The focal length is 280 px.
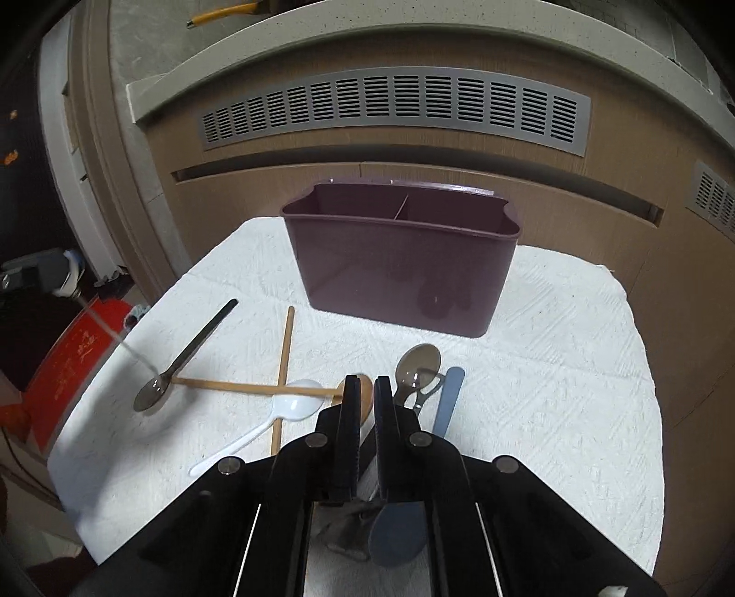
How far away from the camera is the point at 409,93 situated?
0.258m

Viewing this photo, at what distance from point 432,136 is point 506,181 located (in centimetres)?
10.7

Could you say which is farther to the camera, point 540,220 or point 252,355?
point 540,220

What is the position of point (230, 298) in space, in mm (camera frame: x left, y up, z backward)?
(159, 16, -306)

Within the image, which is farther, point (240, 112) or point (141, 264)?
point (141, 264)

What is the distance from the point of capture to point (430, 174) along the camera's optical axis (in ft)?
1.070

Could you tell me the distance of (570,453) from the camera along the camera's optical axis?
150 millimetres

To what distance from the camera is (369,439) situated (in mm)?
174

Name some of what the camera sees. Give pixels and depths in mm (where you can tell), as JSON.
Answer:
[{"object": "white plastic spoon", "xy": [294, 406], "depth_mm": 206}, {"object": "wooden spoon", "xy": [367, 397]}, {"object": "white cloth", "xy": [551, 367], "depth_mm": 207}, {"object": "metal spoon", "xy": [418, 363], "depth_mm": 226}, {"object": "grey vent", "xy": [395, 110], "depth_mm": 278}, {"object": "blue-handled utensil", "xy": [448, 399], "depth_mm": 200}]

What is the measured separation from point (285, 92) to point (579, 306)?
465mm

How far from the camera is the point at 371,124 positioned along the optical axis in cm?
30.0

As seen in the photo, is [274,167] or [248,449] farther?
[274,167]

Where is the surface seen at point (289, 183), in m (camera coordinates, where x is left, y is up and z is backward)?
(0.120, 0.204, -0.403)

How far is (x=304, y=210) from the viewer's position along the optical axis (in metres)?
0.249

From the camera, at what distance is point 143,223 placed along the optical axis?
471mm

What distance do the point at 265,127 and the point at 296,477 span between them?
0.445 meters

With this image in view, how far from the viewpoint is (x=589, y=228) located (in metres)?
0.278

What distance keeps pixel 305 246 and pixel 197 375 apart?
158mm
